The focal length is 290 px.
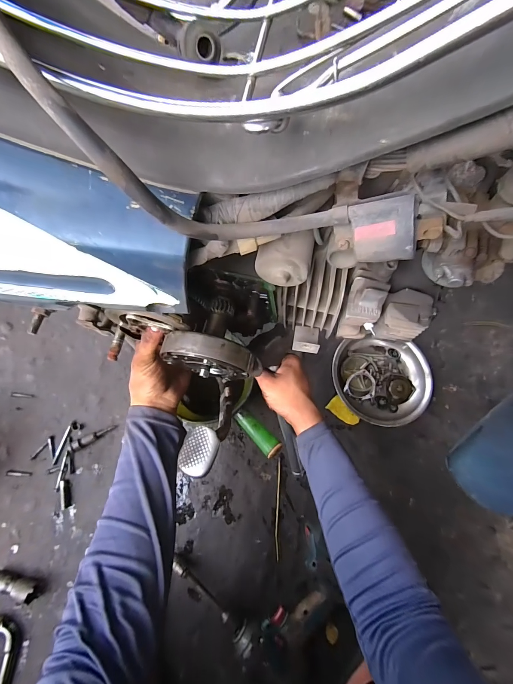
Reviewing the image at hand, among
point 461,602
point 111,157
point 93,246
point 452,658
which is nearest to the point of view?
point 111,157

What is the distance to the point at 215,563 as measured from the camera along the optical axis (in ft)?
1.74

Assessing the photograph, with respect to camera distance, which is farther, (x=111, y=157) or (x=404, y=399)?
(x=404, y=399)

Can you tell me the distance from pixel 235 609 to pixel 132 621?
13.19 inches

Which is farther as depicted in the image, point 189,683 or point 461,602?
point 461,602

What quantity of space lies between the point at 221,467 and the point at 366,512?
12.48 inches

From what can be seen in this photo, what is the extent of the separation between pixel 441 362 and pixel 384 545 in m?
0.48

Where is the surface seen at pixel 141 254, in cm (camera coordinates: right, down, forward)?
(-7.9, -6.0, 20.1)

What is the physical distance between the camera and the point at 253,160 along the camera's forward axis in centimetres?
18.1

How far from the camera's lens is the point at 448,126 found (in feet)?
0.43

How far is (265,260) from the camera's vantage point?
253 millimetres

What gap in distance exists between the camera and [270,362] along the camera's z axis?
16.44 inches

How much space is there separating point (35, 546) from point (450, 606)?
0.76m

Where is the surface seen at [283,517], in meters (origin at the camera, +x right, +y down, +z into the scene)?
(0.051, 0.335, 0.558)

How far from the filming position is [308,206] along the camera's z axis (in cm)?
22.9

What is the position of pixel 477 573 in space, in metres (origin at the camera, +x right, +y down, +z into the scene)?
(0.421, 0.439, 0.553)

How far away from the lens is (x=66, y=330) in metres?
0.67

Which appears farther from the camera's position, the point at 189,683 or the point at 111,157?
the point at 189,683

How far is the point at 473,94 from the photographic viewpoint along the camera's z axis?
0.12 m

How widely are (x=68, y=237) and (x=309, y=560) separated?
56.9 cm

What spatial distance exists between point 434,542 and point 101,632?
589 millimetres

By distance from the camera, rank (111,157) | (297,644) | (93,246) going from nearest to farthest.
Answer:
1. (111,157)
2. (93,246)
3. (297,644)

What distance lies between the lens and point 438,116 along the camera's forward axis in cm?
13.2
